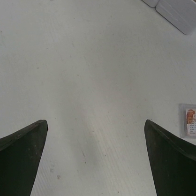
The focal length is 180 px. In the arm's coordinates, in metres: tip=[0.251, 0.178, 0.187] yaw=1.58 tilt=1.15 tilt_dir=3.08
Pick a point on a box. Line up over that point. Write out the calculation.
Box: at (187, 6)
Where the gripper would land: (83, 139)
Error right in the picture ≈ 0.175 m
Error up in the picture ≈ 0.236 m
Picture right, in the arm's axes = (cos(yaw), sin(yaw)) = (cos(1.58), sin(1.58)) = (-0.009, 1.000)
Picture up, in the arm's axes = (-sin(yaw), cos(yaw)) = (-1.000, -0.009)
Move = error right * picture right + error up * picture up = 0.175 * (-0.009, 1.000) + 0.236 * (-1.000, -0.009) = (-0.238, 0.173) m
Target = tip + move = (0.251, 0.178) + (-0.238, 0.173) = (0.013, 0.351) m
Length of the move = sqrt((-0.238)^2 + 0.173^2) = 0.294 m
Lined up already (within 0.02 m)? 0.294 >= 0.02, so no
